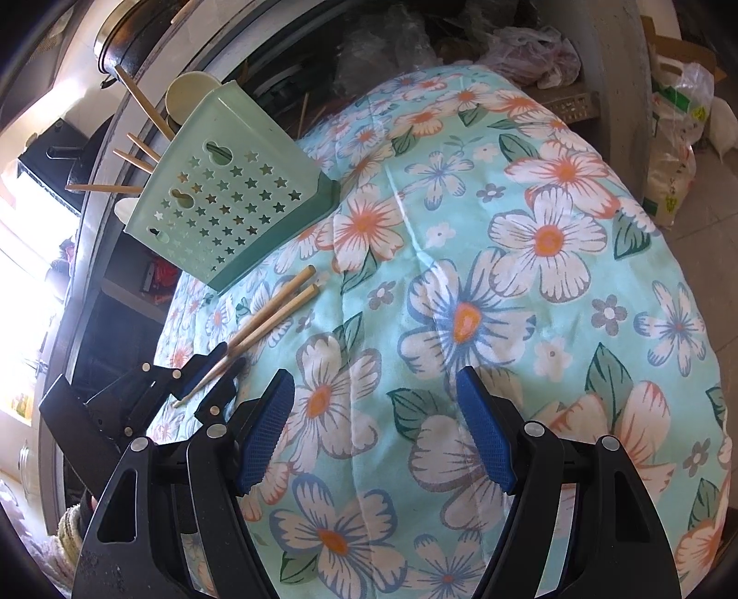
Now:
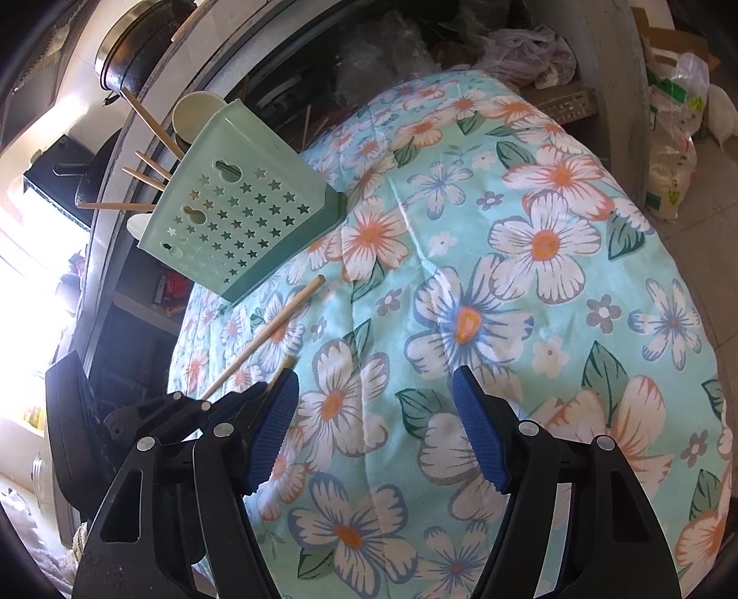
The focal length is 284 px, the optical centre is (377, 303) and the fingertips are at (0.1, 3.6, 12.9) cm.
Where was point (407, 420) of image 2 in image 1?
[399, 421]
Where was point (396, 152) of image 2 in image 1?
[394, 140]
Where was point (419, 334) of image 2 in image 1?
[413, 330]
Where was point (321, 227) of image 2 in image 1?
[313, 215]
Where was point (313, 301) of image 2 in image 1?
[301, 292]
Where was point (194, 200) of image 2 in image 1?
[183, 183]
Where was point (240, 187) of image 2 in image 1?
[230, 171]
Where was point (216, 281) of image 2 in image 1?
[202, 268]
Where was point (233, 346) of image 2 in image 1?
[217, 337]
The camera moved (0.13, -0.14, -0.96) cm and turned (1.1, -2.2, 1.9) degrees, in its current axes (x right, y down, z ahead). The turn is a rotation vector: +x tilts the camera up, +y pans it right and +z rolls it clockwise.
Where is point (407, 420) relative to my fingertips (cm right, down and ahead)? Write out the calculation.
Same point in image 1: (399, 421)
Lens distortion: small
With the camera's turn undone = (399, 421) rotated by (-1.1, 2.2, -1.9) degrees = (414, 427)
Parallax in x = 414 - 407 = 7 px, too small to triangulate
Depth ≈ 12.5 cm
Right of the camera ≈ 1.4 cm
Down from the camera ≈ 5.5 cm
From the fingertips = (right, down, depth) - fingertips = (1.4, 5.5, 12.5) - (0.1, 3.6, 12.9) = (1.3, 1.9, -0.4) cm
If I closed now, would that point be between the fingertips? maybe
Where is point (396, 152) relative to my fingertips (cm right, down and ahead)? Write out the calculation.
Same point in image 1: (394, 140)
Lens distortion: too large to triangulate
Depth ≈ 21.3 cm
Right of the camera ≈ 1.6 cm
Down from the camera ≈ -12.6 cm
From the fingertips = (right, down, depth) - fingertips = (1.6, -12.6, 21.3) - (0.1, 3.6, 12.9) = (1.5, -16.2, 8.4) cm
If I closed now, would that point be between the fingertips? no
